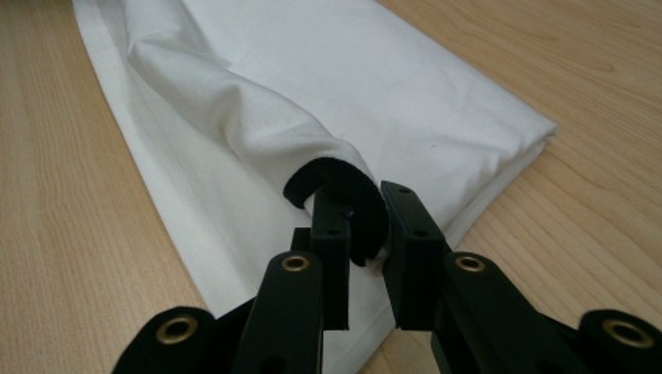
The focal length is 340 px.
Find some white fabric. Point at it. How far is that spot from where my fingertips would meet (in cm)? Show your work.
Where the fingertips would meet: at (357, 206), depth ≈ 11.2 cm
White fabric: at (222, 127), depth ≈ 16.2 cm
Ahead = object depth - fingertip depth = 16.2 - 11.2 = 5.0 cm
Right of the fingertips ≈ -6.0 cm
Down from the fingertips ≈ -3.5 cm
Total distance = √(ahead² + right² + down²) = √(5.0² + (-6.0)² + (-3.5)²) = 8.6 cm
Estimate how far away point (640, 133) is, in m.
0.185
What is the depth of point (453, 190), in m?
0.152
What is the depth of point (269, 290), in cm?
6.1
